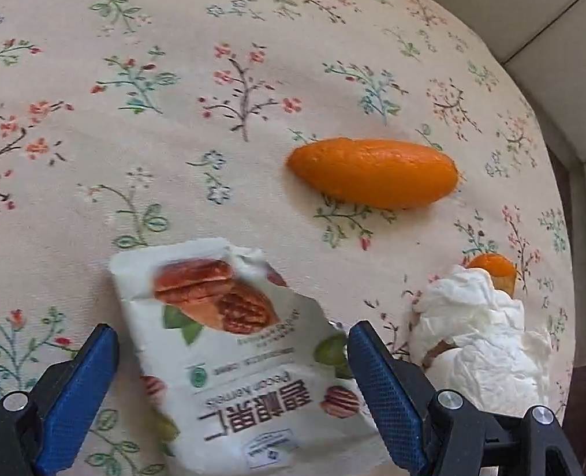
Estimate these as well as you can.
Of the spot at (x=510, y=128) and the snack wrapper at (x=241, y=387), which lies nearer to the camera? the snack wrapper at (x=241, y=387)
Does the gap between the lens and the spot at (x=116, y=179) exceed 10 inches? no
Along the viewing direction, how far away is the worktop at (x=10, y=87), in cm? ~11 centimetres
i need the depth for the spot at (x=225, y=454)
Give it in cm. ~10 centimetres
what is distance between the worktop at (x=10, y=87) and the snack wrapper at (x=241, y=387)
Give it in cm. ~16 centimetres
